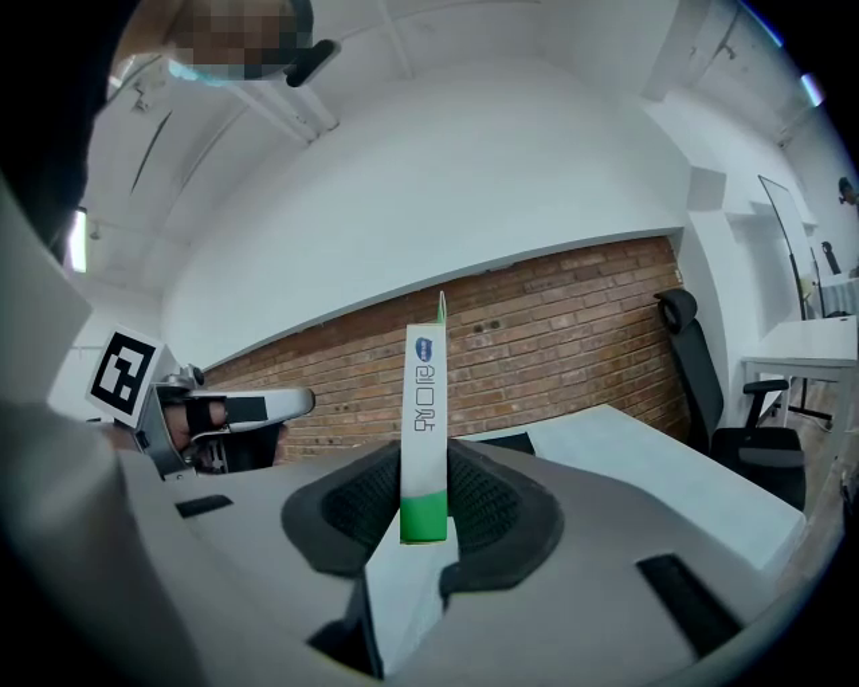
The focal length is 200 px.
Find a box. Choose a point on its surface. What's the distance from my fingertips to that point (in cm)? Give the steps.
Where the fingertips would meet: pixel (416, 437), depth ~ 10.7 cm
Box: pixel (422, 456), depth ~ 9.6 cm
Forward = object depth - fingertip depth = 9.6 - 10.7 = -1.1 cm
Right of the fingertips ~ 0.3 cm
Down from the fingertips ~ 0.6 cm
Straight-line distance = sqrt(forward**2 + right**2 + down**2) = sqrt((-1.1)**2 + 0.3**2 + 0.6**2) = 1.3 cm
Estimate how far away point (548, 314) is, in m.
0.76
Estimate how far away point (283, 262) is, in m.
0.91
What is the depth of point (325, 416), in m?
0.99
